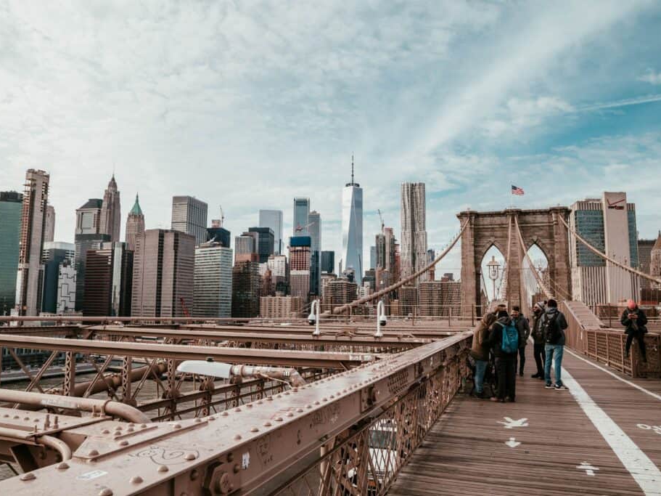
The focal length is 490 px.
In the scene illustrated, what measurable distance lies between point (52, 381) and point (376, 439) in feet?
257

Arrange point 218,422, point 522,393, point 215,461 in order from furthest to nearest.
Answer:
point 522,393 → point 218,422 → point 215,461

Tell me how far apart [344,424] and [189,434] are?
1222mm

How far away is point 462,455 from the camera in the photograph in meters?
5.57

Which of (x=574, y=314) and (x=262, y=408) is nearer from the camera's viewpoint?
(x=262, y=408)

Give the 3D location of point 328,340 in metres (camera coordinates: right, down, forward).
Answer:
(-0.05, 1.97, 10.45)

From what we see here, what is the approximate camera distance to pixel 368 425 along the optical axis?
3866mm

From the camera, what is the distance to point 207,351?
23.3 feet

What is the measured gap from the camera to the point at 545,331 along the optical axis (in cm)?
1052

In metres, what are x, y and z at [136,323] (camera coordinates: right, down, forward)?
(-7.61, 2.97, 19.10)

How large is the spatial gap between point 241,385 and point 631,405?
38.7ft

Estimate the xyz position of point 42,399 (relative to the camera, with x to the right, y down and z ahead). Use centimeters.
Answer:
(-197, 103, 331)

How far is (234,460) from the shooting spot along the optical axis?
191 cm

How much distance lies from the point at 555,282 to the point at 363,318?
1800 cm

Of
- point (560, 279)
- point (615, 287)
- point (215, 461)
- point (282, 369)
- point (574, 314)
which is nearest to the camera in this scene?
point (215, 461)

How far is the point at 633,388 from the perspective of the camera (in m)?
10.8

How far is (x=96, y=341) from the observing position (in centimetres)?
854

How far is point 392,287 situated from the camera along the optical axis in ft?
133

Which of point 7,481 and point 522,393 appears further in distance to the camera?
point 522,393

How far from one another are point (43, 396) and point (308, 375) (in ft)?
71.7

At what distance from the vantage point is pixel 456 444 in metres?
6.07

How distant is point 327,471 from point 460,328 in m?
20.5
